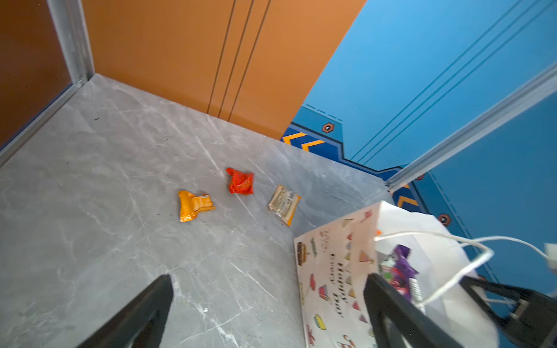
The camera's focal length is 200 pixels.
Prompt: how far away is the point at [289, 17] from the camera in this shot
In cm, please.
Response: About 48.1 cm.

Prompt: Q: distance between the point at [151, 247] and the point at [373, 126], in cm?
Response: About 75.2 cm.

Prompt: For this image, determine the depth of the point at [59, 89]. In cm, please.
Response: About 46.0 cm.

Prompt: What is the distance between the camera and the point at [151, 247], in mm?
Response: About 381 mm.

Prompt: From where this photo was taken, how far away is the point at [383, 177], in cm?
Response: About 96.5 cm.

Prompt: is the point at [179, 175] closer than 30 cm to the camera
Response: No.

